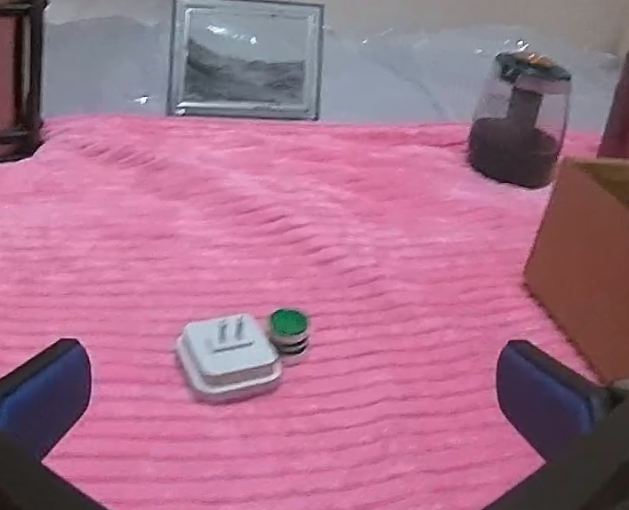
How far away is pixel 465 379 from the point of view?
49.5 centimetres

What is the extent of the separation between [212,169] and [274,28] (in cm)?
31.0

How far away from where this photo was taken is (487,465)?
42.1 centimetres

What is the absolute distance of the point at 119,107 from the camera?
0.87 m

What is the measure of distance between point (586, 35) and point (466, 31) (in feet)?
1.39

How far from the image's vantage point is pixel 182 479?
38.6cm

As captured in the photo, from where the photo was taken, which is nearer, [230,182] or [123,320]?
[123,320]

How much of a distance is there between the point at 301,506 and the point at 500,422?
0.536ft

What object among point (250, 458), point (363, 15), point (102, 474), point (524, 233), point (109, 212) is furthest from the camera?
point (363, 15)

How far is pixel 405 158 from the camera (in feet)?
2.74

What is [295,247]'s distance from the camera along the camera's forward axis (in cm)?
61.7

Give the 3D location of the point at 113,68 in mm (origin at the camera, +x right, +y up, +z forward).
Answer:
(-323, 296, 1004)

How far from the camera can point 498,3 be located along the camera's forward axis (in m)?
1.56

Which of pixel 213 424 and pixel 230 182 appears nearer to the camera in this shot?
pixel 213 424

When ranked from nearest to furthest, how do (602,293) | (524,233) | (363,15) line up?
(602,293), (524,233), (363,15)

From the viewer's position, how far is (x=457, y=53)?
138.7 cm

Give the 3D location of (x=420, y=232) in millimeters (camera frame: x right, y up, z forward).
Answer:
(108, 22, 674)

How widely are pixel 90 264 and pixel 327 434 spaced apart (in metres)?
0.26

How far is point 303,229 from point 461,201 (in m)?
0.21

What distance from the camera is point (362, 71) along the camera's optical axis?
1188 millimetres

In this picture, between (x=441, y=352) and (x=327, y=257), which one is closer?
(x=441, y=352)

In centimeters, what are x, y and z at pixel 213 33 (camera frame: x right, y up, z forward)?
(-14.2, 30.8, 88.4)

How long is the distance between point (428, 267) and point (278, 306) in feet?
0.51
